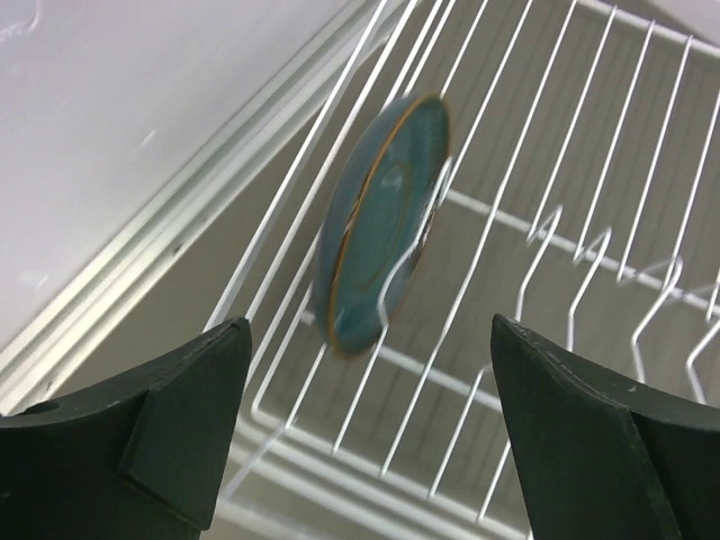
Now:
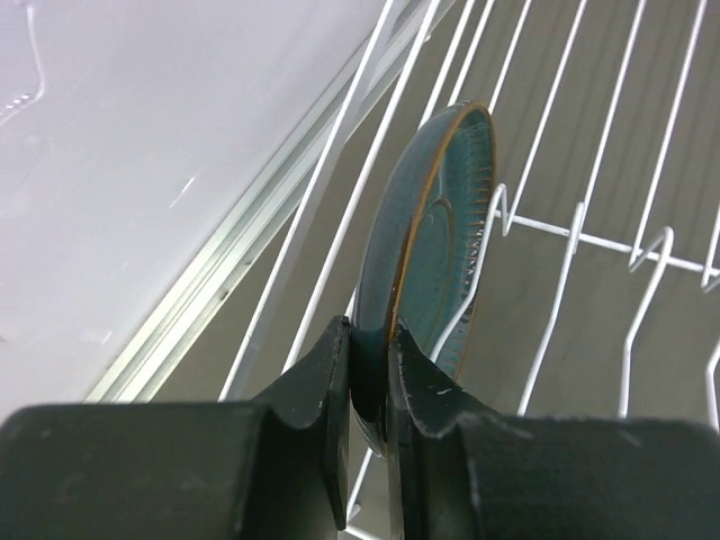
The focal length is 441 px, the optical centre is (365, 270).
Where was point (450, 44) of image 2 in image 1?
[406, 49]
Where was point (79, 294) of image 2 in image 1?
[26, 231]
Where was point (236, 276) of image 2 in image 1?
[192, 232]
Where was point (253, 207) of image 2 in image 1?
[210, 168]
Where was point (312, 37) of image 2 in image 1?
[283, 17]
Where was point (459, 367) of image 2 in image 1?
[394, 325]
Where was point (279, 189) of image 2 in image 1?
[237, 154]
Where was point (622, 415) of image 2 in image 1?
on the gripper
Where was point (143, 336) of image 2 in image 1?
[83, 283]
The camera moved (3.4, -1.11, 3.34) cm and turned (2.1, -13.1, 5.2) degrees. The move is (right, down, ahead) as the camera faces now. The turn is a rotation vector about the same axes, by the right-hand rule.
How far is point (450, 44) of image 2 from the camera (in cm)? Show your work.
Same point in image 1: (406, 49)
Lens distortion: small
With the camera's turn undone = (406, 49) rotated by (-2.1, 13.1, -5.2) degrees = (489, 52)
Shift in x = 489 - 450 = 39 px
Pixels from centre = 489 - 365 = 124 px
Depth = (focal length · move right - pixels from centre · move ahead) / shift = (441 · 3.4 - 124 · 3.34) / 39 = (1499.4 - 414.16) / 39 = 1085.24 / 39 = 27.8 cm
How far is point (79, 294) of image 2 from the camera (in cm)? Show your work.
Same point in image 1: (26, 231)
Lens distortion: small
With the camera's turn undone = (26, 231) rotated by (-2.1, 13.1, -5.2) degrees = (164, 274)
Shift in x = 164 - 79 = 85 px
Pixels from centre = 164 - 365 = -201 px
Depth = (focal length · move right - pixels from centre · move ahead) / shift = (441 · 3.4 - (-201) · 3.34) / 85 = (1499.4 - (-671.34)) / 85 = 2170.74 / 85 = 25.5 cm
